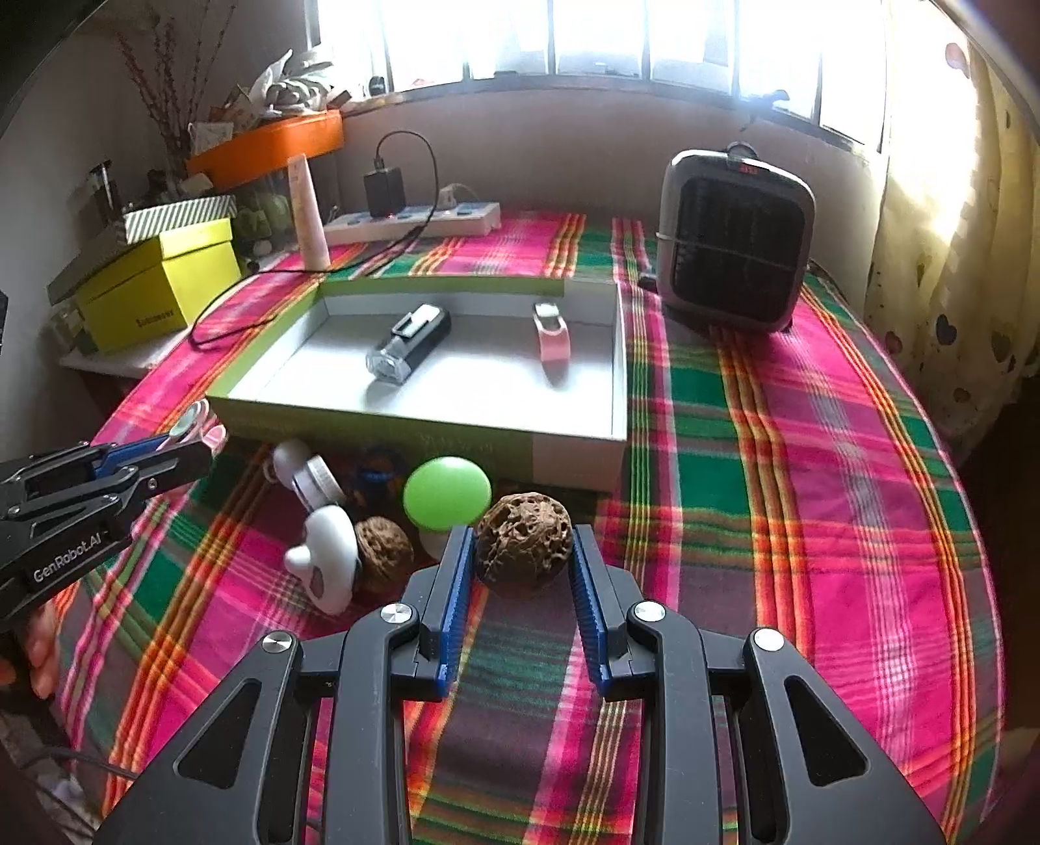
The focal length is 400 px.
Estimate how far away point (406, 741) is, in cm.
10.7
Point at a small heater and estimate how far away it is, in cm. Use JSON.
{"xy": [734, 241], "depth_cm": 22.6}
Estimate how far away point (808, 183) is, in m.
0.40
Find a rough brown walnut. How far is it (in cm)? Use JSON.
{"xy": [524, 543], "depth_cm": 10.2}
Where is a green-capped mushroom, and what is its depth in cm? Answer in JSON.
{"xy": [448, 494], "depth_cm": 14.6}
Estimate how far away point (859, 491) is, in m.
0.17
